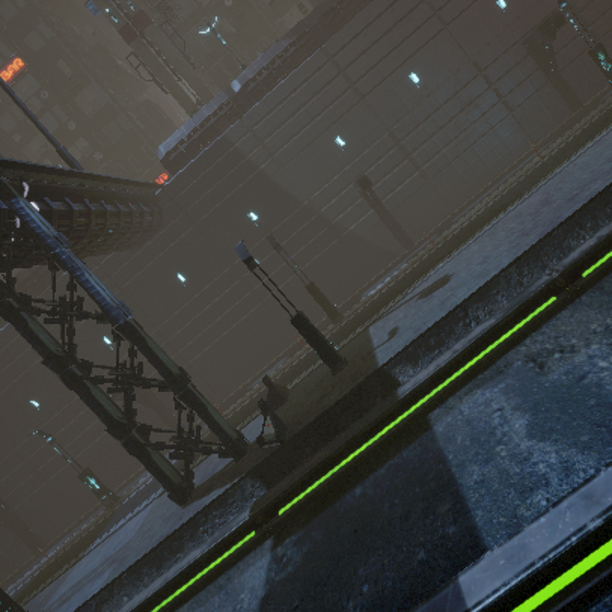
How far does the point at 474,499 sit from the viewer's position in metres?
8.48

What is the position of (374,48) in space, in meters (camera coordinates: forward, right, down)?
(25.85, 3.87, -14.39)

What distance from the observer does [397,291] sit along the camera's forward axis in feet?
67.9

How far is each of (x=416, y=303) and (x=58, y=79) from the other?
36.5 meters

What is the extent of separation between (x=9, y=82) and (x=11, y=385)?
23.1m

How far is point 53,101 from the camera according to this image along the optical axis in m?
37.2

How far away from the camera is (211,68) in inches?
1415

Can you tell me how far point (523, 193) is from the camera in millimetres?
18849

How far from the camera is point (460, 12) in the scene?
25.2m

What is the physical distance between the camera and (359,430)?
12.6 metres

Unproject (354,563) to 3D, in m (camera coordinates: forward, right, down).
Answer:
(9.56, 0.98, 4.90)

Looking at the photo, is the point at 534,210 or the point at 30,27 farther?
the point at 30,27

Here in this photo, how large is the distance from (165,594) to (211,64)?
34.0 metres

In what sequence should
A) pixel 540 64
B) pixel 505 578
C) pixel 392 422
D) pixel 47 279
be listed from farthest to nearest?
pixel 47 279 → pixel 540 64 → pixel 392 422 → pixel 505 578

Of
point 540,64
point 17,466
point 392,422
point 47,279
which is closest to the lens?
point 392,422

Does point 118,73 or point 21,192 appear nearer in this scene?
point 21,192

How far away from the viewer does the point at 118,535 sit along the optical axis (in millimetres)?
20567

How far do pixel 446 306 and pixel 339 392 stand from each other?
418 cm

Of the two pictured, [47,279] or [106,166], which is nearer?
[47,279]

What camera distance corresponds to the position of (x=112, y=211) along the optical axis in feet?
71.8

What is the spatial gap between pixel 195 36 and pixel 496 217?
28.6 metres

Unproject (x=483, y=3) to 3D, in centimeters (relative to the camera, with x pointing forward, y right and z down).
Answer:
(2517, 986, -1680)

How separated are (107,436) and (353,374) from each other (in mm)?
21733
